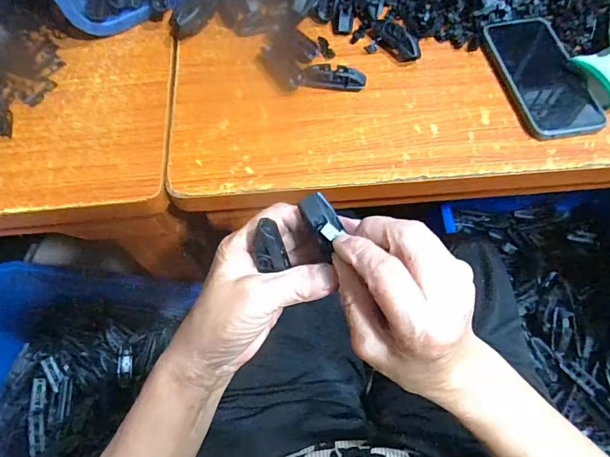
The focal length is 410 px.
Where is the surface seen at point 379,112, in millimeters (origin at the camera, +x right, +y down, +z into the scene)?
(82, -127, 454)

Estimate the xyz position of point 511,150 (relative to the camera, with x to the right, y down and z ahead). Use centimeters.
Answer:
(21.0, -7.9, 42.3)

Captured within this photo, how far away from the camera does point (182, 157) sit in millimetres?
423

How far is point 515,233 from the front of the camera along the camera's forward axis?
87.1cm

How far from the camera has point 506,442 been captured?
279 mm

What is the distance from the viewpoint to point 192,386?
282 mm

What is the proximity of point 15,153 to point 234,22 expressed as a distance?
0.956 feet

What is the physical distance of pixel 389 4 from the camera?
20.86 inches

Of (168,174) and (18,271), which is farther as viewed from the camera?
(18,271)

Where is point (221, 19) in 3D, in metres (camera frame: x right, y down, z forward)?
(-0.104, -0.262, 0.518)

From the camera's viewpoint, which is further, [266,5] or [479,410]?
[266,5]

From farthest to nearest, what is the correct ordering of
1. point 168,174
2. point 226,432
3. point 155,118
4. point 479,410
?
point 155,118
point 168,174
point 226,432
point 479,410

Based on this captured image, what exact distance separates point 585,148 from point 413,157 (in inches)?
6.92

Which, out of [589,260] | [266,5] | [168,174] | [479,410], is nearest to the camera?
[479,410]

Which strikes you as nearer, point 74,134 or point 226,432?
point 226,432

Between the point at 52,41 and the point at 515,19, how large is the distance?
0.562 metres

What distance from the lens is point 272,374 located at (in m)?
0.412

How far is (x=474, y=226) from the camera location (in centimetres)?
89.1

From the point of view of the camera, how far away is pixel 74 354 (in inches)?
28.77

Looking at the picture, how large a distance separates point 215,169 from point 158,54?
0.637ft

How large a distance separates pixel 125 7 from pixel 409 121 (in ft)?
1.199

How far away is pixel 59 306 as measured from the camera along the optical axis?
0.740 meters

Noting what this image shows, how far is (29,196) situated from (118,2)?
255 mm
